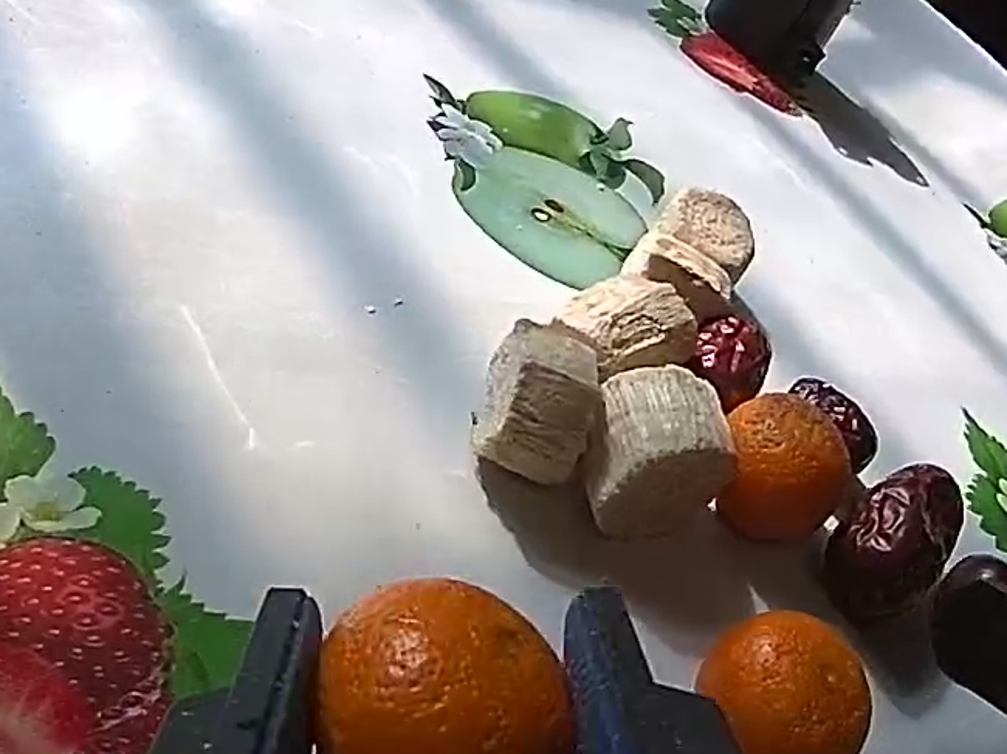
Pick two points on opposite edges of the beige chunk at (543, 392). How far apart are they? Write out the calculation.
Real size ≈ 2.8 cm
Endpoints: (517, 472), (565, 328)
Size in pixels = sqrt((565 - 517)^2 + (472 - 328)^2) = 152 px
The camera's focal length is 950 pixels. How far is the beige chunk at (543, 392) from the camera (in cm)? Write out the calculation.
Depth = focal length * real size / size in pixels = 950 * 2.8 / 152 = 17.5 cm
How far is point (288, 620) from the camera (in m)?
0.109
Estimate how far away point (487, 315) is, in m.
0.214
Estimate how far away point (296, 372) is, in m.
0.184
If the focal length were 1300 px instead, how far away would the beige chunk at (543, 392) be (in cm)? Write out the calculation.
Depth = focal length * real size / size in pixels = 1300 * 2.8 / 152 = 23.9 cm
